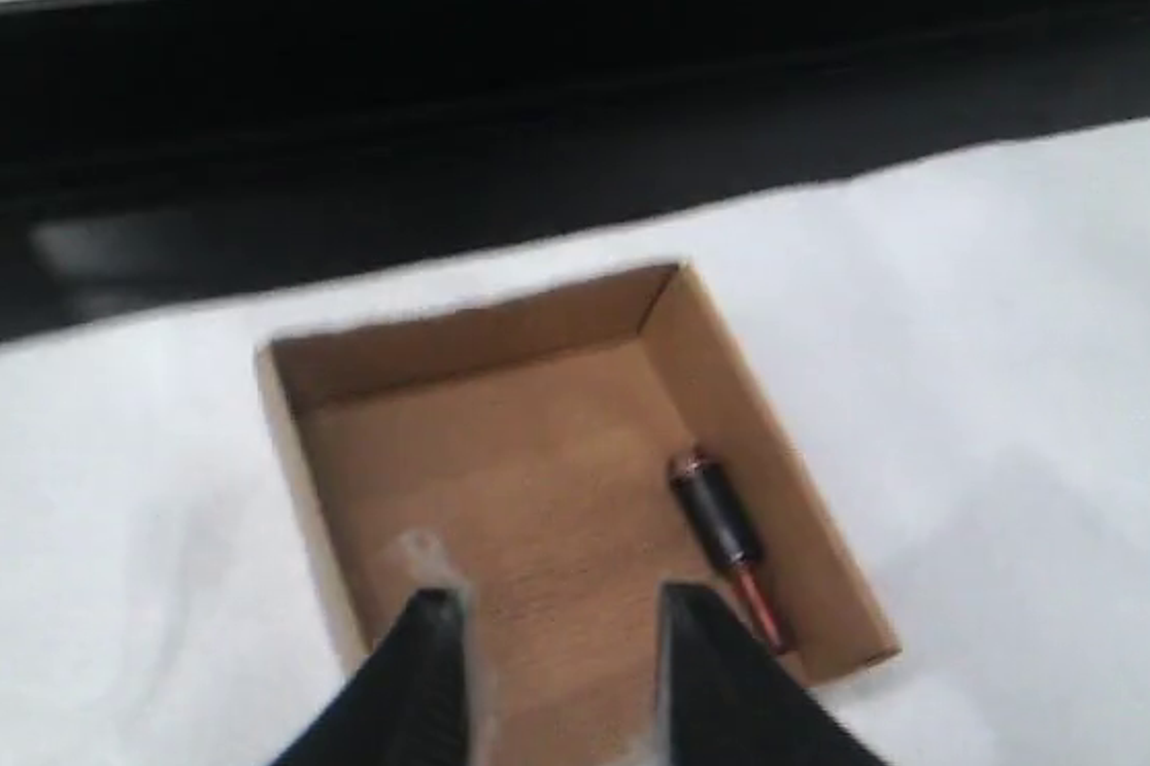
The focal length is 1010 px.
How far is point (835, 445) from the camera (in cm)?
39.9
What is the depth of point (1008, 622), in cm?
37.4
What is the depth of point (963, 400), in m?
0.422
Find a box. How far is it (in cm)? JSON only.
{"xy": [483, 445], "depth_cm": 37.0}
